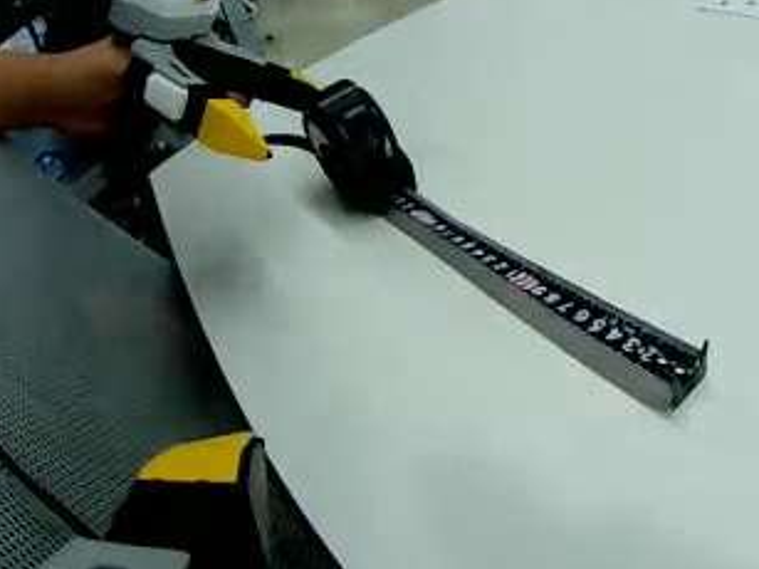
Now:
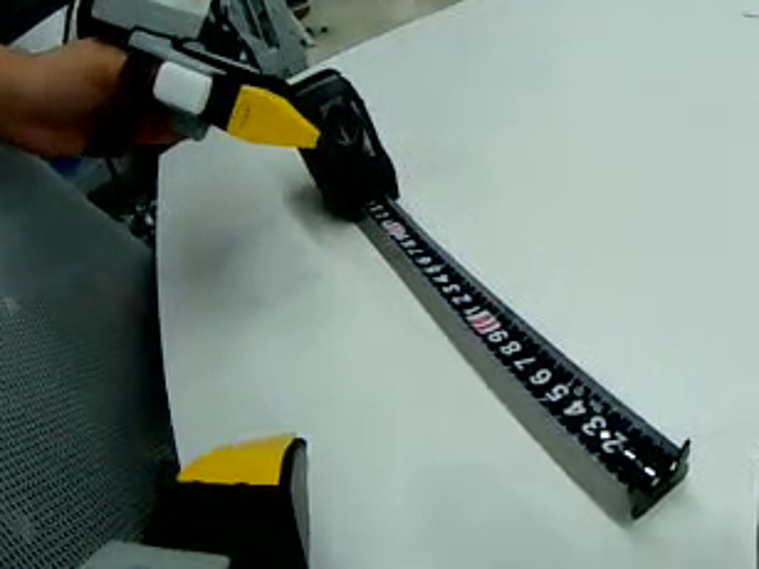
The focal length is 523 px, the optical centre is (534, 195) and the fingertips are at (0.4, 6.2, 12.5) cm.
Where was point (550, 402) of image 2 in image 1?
[593, 332]
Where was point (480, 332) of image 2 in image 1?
[527, 290]
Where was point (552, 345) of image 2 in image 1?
[586, 291]
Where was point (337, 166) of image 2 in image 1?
[360, 168]
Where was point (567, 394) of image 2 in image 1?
[605, 325]
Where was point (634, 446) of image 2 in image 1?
[664, 354]
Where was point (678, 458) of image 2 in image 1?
[699, 358]
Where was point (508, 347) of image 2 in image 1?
[549, 297]
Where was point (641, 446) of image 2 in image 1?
[670, 353]
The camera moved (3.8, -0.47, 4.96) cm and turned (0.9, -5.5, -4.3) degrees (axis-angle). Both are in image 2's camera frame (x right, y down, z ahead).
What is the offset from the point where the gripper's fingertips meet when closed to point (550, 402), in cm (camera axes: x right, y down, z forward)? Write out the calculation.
Match in image 1: (593, 332)
Lens distortion: small
Without the rotation = (593, 332) rotated by (-0.9, 5.5, 4.3) degrees = (634, 349)
Disparity in x = 634 − 550 = 84 px
Pixels from centre = 634 − 534 = 100 px
Depth = (focal length × move right − pixels from centre × move ahead) ÷ disparity = (523 × 3.8 − 100 × 4.96) ÷ 84 = (1987.4 − 496) ÷ 84 = 1491.4 ÷ 84 = 17.8 cm
Right of the camera ≈ 0.5 cm
Down from the camera ≈ 7.4 cm
From the fingertips = (right, down, depth) − fingertips = (0.5, 7.4, 17.8) − (0.4, 6.2, 12.5) = (0.1, 1.2, 5.3) cm
Between the fingers? no
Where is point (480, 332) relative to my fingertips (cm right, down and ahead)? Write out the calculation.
Match in image 1: (527, 290)
Lens distortion: small
Without the rotation = (527, 290) rotated by (-0.9, 5.5, 4.3) degrees = (570, 300)
Disparity in x = 570 − 480 = 90 px
Pixels from centre = 570 − 534 = 36 px
Depth = (focal length × move right − pixels from centre × move ahead) ÷ disparity = (523 × 3.8 − 36 × 4.96) ÷ 90 = (1987.4 − 178.56) ÷ 90 = 1808.84 ÷ 90 = 20.1 cm
Right of the camera = (x − centre x) × depth ÷ focal length = (480 − 534) × 20.1 ÷ 523 = -2.1 cm
Down from the camera = (y − centre y) × depth ÷ focal length = (332 − 195) × 20.1 ÷ 523 = 5.3 cm
From the fingertips = (right, down, depth) − fingertips = (-2.1, 5.3, 20.1) − (0.4, 6.2, 12.5) = (-2.5, -0.9, 7.6) cm
Between the fingers? no
